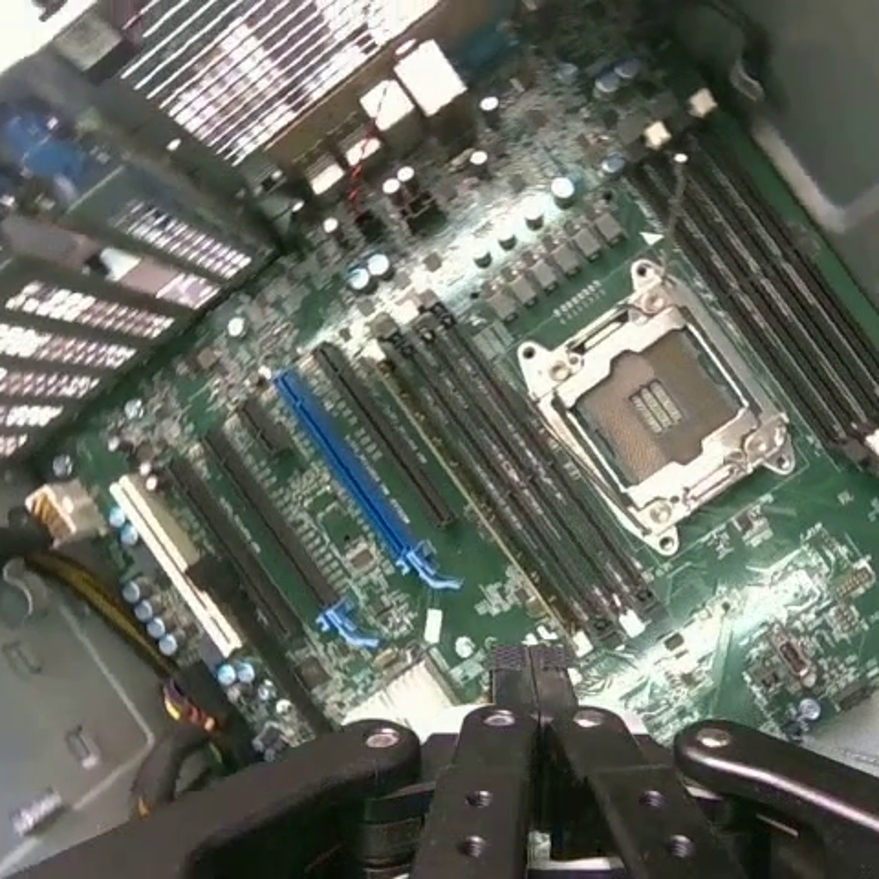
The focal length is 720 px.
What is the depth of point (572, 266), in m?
0.285
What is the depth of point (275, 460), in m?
0.305
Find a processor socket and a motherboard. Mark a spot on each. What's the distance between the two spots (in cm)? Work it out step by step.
Processor socket: at (649, 394), depth ≈ 28.8 cm
Motherboard: at (559, 385), depth ≈ 28.8 cm
Gap in the image plane ≈ 3.6 cm
Depth gap = 28.8 − 28.8 = 0.0 cm
Total distance = √(gap in the image plane² + depth gap²) = √(3.6² + 0.0²) = 3.6 cm
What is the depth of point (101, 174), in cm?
19.5
